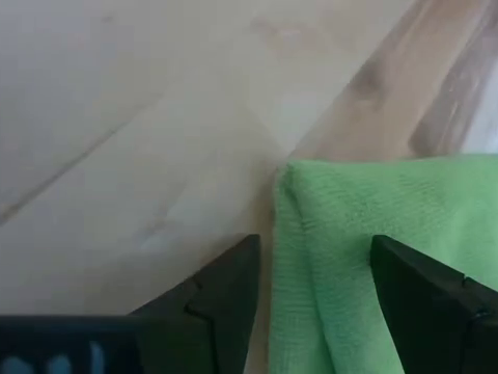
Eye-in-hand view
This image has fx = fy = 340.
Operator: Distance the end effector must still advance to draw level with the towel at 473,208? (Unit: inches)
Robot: 1.9
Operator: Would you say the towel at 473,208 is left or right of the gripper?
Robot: right
